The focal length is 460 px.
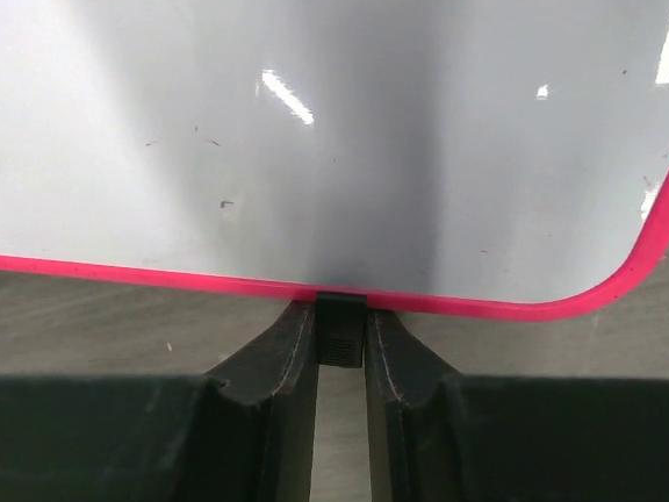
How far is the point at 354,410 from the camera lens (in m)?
0.158

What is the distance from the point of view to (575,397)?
0.033 metres

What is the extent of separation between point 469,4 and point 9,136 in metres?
0.122

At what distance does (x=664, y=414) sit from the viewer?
32 millimetres

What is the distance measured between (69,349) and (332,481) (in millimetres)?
112

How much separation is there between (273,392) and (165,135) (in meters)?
0.081

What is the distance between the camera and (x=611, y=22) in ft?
0.282

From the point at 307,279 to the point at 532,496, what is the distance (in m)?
0.106

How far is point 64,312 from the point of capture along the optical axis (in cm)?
17.6

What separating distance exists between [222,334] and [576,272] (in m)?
0.116

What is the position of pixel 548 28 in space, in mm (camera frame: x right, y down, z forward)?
(43, -45, 89)

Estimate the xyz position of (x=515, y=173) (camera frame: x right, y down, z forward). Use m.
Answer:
(0.043, -0.019, 0.108)

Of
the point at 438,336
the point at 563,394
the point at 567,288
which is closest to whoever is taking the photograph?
the point at 563,394

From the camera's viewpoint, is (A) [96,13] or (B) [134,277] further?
(B) [134,277]

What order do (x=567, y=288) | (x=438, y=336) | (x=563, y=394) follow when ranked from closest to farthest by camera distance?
1. (x=563, y=394)
2. (x=567, y=288)
3. (x=438, y=336)

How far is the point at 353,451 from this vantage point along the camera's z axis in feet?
0.525

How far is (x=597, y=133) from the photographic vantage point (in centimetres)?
9.8

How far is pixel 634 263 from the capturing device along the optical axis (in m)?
0.113

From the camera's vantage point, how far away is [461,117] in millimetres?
102

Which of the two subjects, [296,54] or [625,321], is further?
[625,321]

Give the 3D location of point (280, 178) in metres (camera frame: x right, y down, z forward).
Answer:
(-0.014, -0.019, 0.121)

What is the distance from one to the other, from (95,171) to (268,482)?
0.101 meters

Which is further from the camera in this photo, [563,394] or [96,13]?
[96,13]
